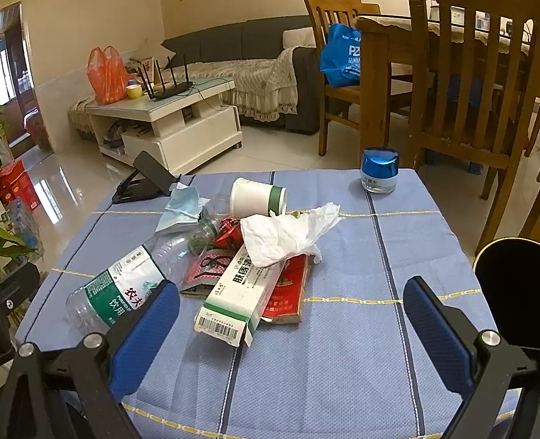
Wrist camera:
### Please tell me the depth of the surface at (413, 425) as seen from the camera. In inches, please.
~6.7 inches.

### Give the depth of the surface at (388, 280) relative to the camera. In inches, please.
~12.2 inches.

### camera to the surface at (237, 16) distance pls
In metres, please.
~2.425 metres.

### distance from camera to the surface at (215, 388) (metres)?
~0.232 metres.

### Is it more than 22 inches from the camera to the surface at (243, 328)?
No.

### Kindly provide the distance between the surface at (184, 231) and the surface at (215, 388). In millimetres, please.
~220 millimetres.

